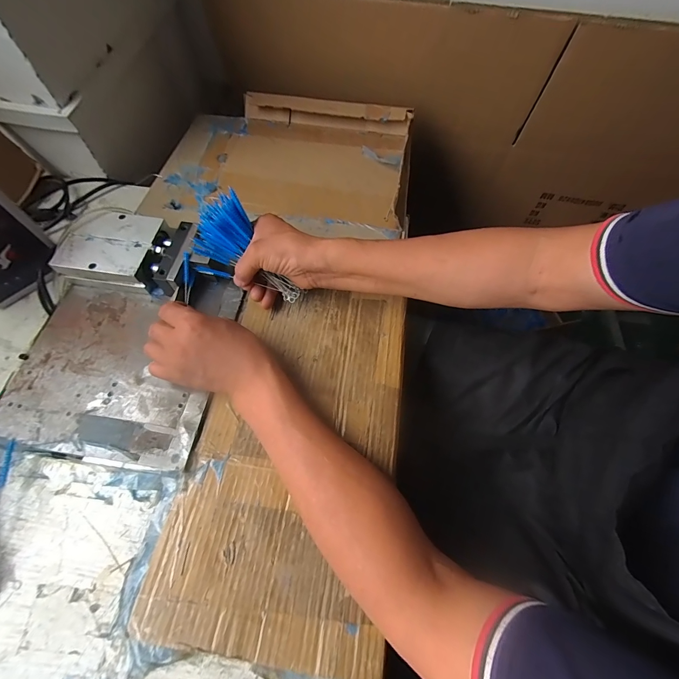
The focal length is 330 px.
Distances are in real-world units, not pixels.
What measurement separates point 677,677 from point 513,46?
74.6cm

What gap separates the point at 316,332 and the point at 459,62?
21.44 inches

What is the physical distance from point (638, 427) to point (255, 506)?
13.05 inches

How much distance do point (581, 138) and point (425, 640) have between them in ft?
2.813

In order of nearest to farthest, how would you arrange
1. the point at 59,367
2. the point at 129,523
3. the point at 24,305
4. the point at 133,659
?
1. the point at 133,659
2. the point at 129,523
3. the point at 59,367
4. the point at 24,305

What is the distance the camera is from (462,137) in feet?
2.287

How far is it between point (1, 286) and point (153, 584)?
0.403 metres

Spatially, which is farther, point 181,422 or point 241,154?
point 241,154

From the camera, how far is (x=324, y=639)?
11.17 inches

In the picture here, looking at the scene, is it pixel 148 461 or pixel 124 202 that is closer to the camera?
pixel 148 461

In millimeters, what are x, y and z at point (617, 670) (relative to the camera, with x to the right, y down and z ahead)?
(141, 167, 167)

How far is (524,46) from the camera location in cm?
53.0

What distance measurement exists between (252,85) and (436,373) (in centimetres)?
70.2

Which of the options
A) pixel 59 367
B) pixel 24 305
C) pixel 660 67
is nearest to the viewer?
pixel 59 367

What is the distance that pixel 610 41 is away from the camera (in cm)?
50.7

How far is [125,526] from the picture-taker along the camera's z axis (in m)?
0.322

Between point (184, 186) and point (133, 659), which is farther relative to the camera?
point (184, 186)

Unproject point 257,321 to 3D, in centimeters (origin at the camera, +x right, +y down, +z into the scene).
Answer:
(-10.5, -2.2, 42.3)

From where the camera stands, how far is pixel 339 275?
1.222 ft

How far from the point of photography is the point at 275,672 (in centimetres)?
27.3

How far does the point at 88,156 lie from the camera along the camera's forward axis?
1.675 ft

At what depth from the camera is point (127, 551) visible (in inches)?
12.33

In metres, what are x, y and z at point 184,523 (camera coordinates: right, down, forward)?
(-0.149, 0.178, 0.319)
